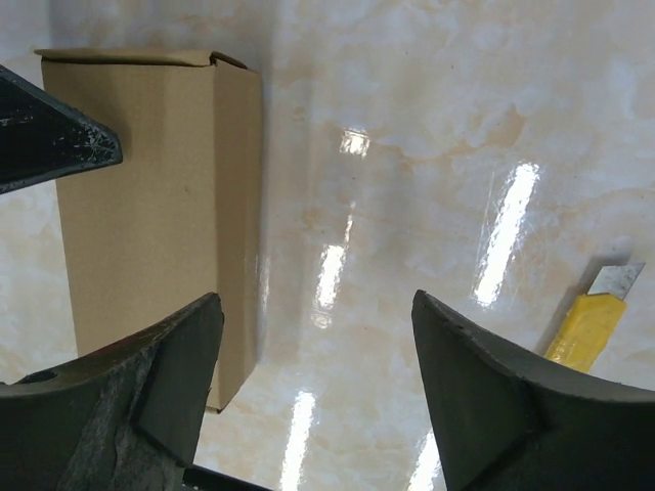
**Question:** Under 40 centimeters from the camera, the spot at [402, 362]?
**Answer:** Yes.

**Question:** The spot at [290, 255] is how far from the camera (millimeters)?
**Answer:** 241 millimeters.

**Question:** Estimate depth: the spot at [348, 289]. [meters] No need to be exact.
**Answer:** 0.24 meters.

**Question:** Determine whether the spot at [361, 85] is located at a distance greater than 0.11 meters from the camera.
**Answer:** Yes.

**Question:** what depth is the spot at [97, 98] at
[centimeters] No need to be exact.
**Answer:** 18 centimeters.

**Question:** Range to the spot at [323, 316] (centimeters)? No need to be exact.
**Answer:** 25 centimeters.

